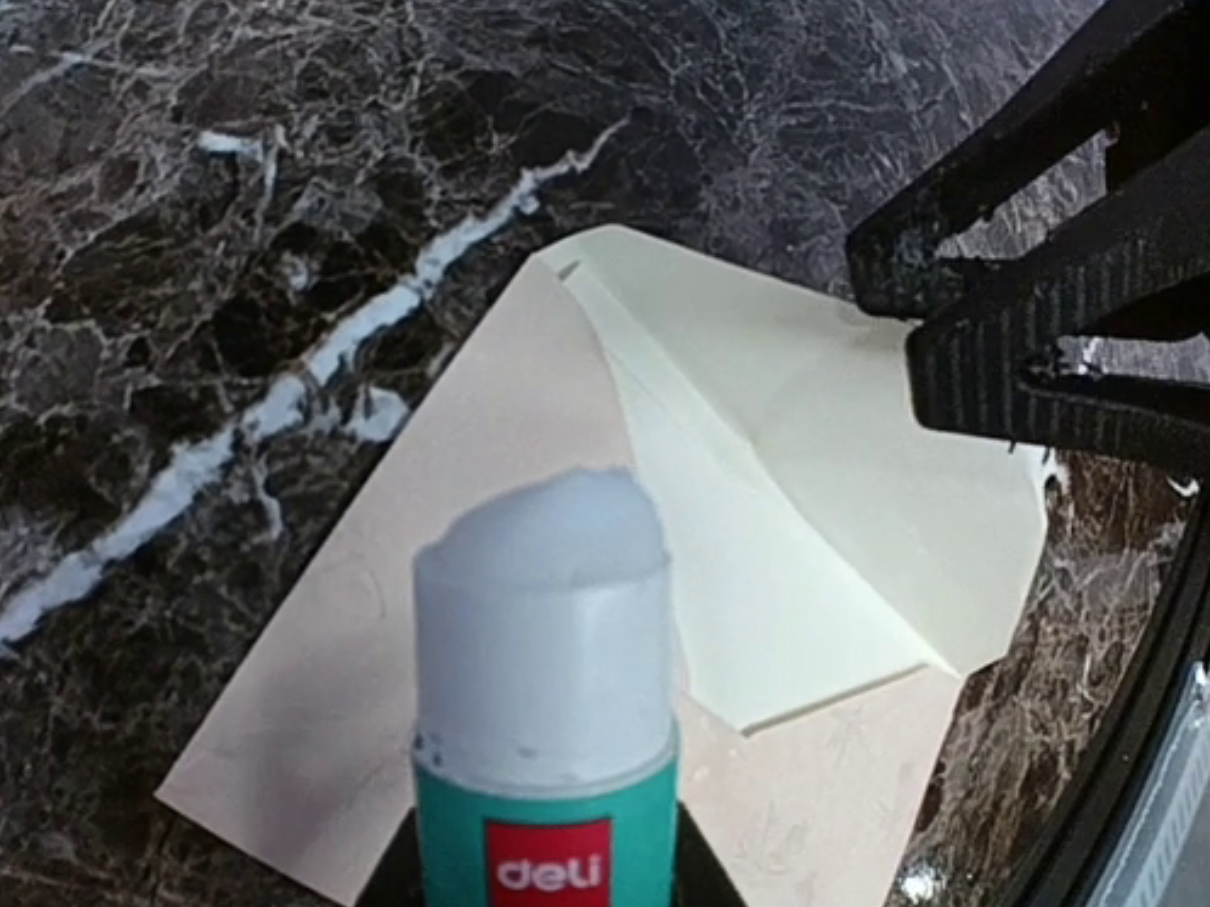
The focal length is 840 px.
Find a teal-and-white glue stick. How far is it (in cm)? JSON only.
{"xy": [545, 738], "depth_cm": 5.7}
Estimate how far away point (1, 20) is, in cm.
11.3
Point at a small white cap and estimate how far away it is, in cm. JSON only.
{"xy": [540, 596], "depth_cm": 5.7}
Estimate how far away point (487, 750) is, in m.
0.058
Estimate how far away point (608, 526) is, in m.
0.062
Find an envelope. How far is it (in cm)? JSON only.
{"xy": [854, 548], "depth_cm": 17.4}
